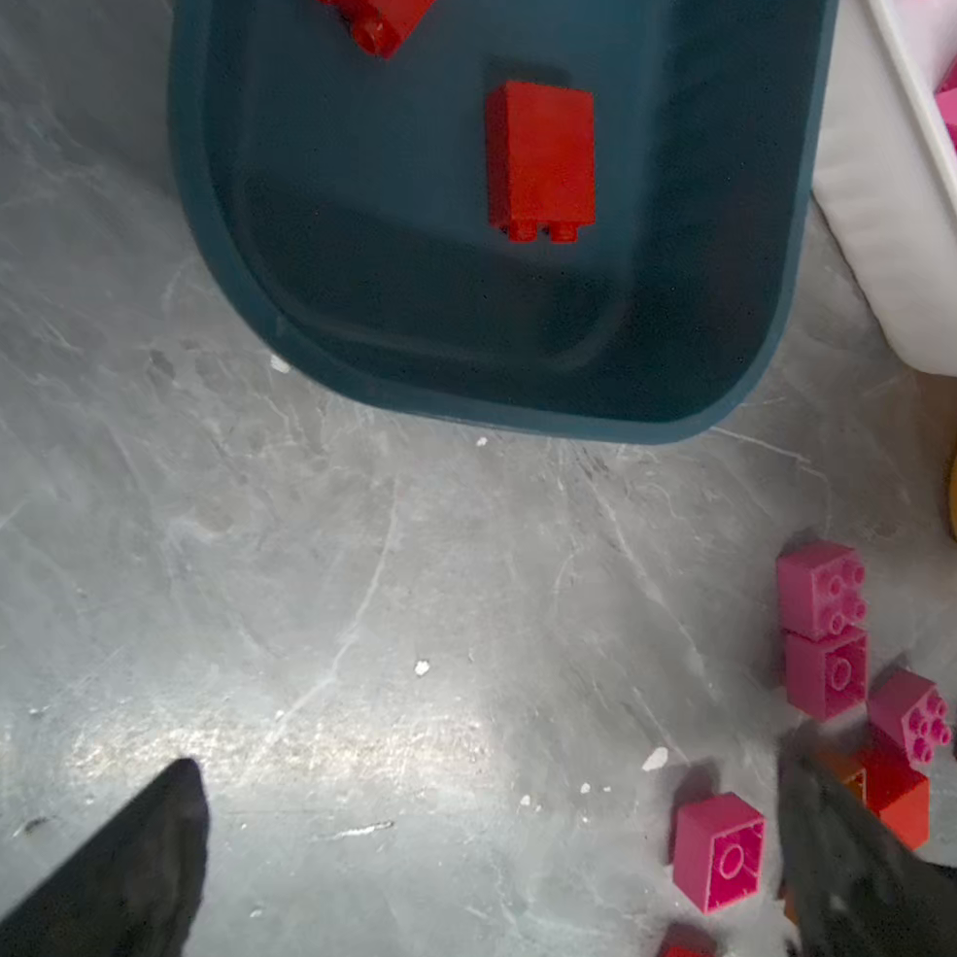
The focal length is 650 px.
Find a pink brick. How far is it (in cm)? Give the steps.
Position in the image: (715, 825)
Endpoints: (673, 850), (761, 855)
Size in pixels = sqrt((761 - 673)^2 + (855 - 850)^2) = 88 px
Actual size ≈ 3.8 cm
Depth = focal length * actual size / size in pixels = 650 * 3.8 / 88 = 28.1 cm
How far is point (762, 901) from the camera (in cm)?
30.9
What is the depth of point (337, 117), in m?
0.186
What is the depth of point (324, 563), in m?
0.198
